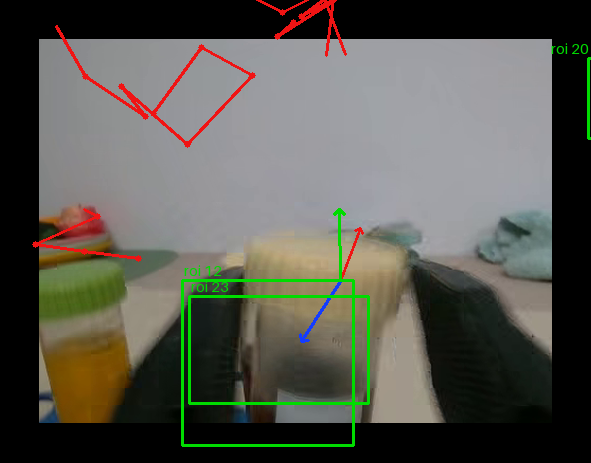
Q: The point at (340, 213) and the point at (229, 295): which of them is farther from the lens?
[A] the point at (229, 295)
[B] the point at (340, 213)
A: [B] the point at (340, 213)
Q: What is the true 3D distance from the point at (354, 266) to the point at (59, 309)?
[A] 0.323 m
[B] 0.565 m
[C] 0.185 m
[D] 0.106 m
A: [D] 0.106 m
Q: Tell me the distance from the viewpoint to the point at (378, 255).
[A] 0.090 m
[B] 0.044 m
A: [A] 0.090 m
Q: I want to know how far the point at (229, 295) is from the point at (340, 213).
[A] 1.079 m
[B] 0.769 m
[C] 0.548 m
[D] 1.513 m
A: [C] 0.548 m
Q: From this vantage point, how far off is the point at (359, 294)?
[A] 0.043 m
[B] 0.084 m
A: [B] 0.084 m
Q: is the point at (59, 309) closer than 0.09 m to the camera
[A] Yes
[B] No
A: [B] No
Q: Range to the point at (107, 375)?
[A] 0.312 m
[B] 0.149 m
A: [B] 0.149 m
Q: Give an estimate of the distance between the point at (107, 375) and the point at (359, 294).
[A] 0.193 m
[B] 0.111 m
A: [B] 0.111 m
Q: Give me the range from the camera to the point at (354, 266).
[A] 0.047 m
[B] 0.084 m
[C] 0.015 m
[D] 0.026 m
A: [B] 0.084 m
